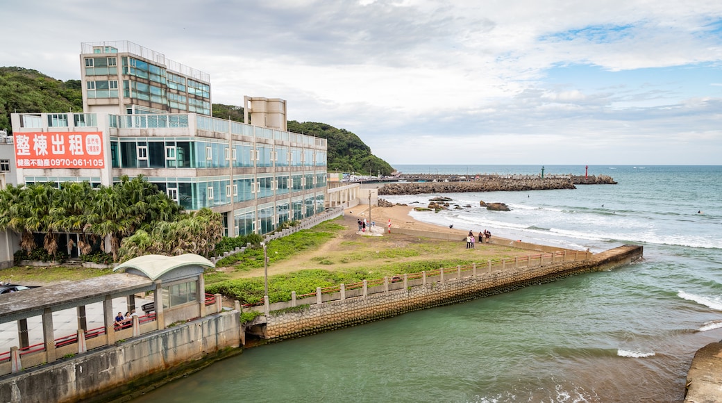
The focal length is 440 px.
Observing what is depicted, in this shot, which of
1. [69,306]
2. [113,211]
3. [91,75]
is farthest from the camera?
[91,75]

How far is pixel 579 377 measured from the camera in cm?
2233

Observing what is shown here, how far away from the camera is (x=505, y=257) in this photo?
1560 inches

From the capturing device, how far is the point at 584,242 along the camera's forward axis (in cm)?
5706

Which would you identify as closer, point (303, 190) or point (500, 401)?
point (500, 401)

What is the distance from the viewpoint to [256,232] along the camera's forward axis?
4238 cm

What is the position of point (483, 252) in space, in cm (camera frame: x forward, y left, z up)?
(4141, -1142, -476)

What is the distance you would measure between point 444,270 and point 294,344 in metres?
13.4

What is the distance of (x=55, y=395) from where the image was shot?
57.0 feet

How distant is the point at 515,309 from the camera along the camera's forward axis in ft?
106

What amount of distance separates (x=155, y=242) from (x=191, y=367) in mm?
9866

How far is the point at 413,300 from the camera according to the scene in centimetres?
3109

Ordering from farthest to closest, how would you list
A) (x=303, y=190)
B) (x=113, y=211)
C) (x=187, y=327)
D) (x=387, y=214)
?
(x=387, y=214)
(x=303, y=190)
(x=113, y=211)
(x=187, y=327)

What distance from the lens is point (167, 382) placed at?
20.8 metres

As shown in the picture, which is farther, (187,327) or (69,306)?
(187,327)

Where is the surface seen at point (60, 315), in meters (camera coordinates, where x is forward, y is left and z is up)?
(22.66, 15.32, -5.79)

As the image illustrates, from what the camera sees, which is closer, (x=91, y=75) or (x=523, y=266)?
(x=523, y=266)

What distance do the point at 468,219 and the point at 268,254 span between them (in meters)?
47.8

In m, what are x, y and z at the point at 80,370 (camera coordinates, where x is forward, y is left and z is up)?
(18.09, 11.41, -6.89)

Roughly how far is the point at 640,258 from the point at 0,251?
57888 mm

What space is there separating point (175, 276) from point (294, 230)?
26.3 m

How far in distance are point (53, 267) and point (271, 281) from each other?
16.6m

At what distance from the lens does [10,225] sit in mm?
30375
